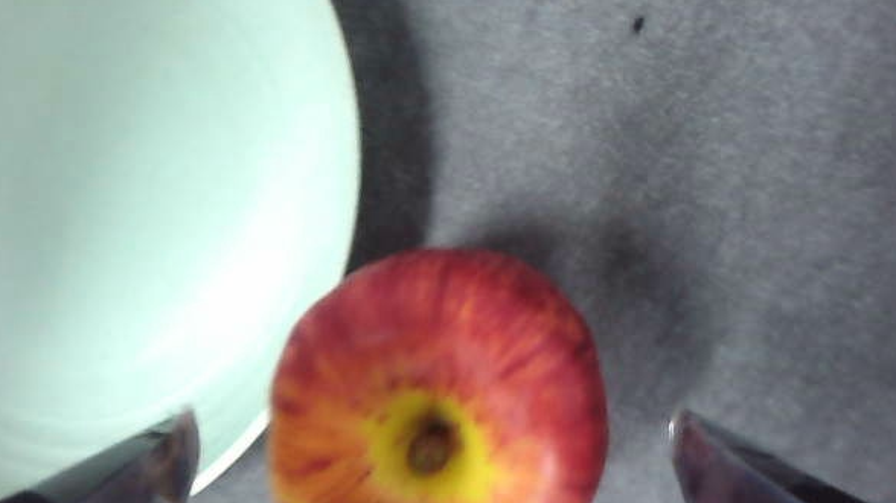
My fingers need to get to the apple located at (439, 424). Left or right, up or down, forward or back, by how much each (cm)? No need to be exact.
0 cm left, 1 cm up, 1 cm back
